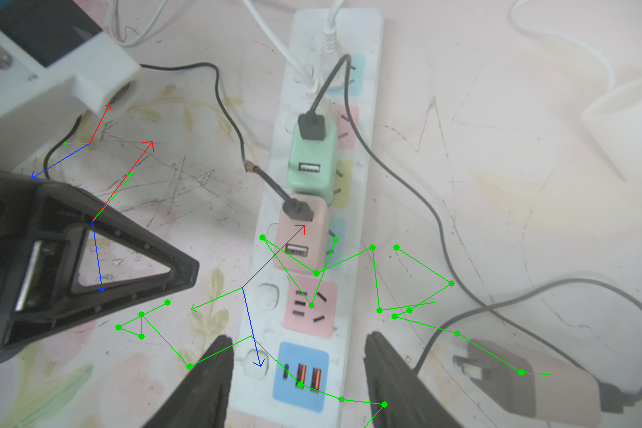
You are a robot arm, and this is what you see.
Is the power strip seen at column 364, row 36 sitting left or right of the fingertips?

Right

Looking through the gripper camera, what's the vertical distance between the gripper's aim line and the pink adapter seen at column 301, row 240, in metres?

Up by 0.009 m

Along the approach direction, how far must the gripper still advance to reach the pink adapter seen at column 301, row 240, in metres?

0.059 m

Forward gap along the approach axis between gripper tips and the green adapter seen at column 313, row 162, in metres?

0.083 m

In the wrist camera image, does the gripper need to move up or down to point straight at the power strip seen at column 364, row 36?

Up

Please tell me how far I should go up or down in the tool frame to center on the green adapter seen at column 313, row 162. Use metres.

Up by 0.046 m

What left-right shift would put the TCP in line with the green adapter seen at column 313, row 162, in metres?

Right by 0.009 m

